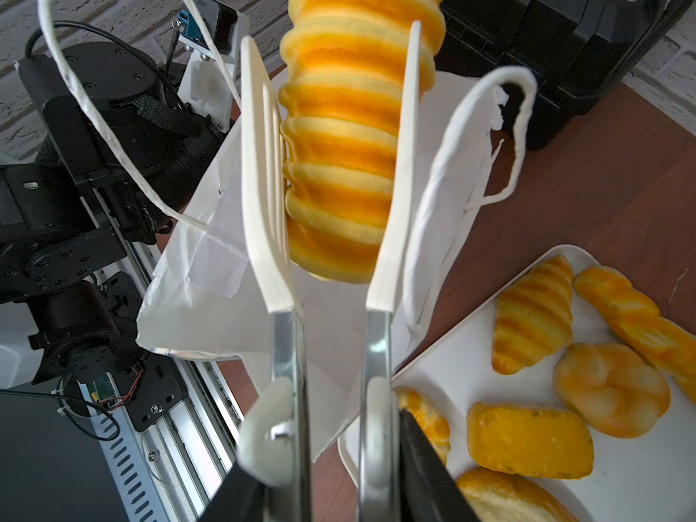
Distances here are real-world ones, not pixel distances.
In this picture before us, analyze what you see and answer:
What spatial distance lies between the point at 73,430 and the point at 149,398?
0.325 feet

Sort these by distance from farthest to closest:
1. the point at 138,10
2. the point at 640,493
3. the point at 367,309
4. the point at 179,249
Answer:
the point at 138,10 → the point at 640,493 → the point at 179,249 → the point at 367,309

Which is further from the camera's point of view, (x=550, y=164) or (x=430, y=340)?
(x=550, y=164)

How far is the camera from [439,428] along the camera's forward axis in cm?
32.2

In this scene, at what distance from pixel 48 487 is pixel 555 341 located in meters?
0.601

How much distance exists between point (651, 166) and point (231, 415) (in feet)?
2.067

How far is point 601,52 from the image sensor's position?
12.06 inches

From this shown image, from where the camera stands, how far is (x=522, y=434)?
1.028 ft

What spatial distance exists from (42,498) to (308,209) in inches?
19.88

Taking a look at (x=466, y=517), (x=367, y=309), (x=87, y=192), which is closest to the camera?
(x=466, y=517)

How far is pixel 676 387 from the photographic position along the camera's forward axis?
0.357 meters

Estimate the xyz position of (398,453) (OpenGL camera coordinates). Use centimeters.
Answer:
(1.1, -4.1, -7.2)

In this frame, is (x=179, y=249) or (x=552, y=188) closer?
(x=179, y=249)

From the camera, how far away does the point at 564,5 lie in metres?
0.305

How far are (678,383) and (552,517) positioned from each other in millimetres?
202

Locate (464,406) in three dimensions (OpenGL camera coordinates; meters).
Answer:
(0.133, -0.155, -0.364)

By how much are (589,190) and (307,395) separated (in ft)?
1.634

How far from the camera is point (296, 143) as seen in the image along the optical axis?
0.380ft

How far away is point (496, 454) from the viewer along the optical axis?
1.018 feet

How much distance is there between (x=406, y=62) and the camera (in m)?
0.110

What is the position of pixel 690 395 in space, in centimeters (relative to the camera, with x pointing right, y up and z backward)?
(35.7, -13.0, -33.8)

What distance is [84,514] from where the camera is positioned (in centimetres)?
35.4

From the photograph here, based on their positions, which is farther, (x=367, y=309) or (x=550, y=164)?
(x=550, y=164)
